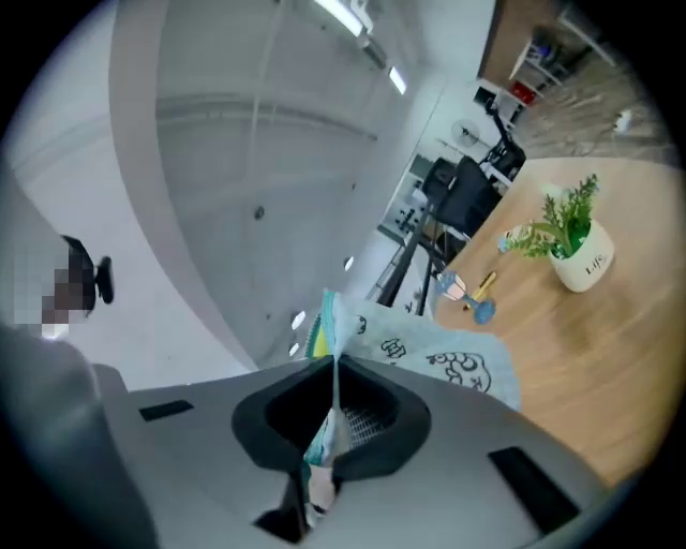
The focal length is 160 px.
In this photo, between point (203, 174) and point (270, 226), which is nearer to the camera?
point (203, 174)

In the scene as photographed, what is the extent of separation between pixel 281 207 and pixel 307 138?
1.401 meters

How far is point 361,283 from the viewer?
7.391 m

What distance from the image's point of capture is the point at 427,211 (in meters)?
2.215

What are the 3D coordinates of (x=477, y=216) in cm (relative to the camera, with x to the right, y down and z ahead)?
(96.2, -43.2, 88.1)

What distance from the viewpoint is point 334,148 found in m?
3.108

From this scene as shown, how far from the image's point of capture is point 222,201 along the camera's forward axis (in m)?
1.936

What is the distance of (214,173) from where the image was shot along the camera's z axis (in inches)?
62.58

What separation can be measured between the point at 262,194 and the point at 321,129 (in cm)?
172.0

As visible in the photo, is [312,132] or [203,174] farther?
[312,132]

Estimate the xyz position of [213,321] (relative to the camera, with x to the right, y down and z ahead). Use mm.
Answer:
(-1333, 459, 1448)

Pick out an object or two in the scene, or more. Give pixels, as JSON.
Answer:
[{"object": "white pot", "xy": [567, 240]}]

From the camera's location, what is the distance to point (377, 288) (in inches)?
275.30

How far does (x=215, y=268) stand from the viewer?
244.6 cm

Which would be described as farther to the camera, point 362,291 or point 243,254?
point 362,291

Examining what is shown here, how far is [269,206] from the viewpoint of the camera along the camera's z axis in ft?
9.003

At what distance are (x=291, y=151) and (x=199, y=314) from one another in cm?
282.1

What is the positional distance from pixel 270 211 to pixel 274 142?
124.5cm
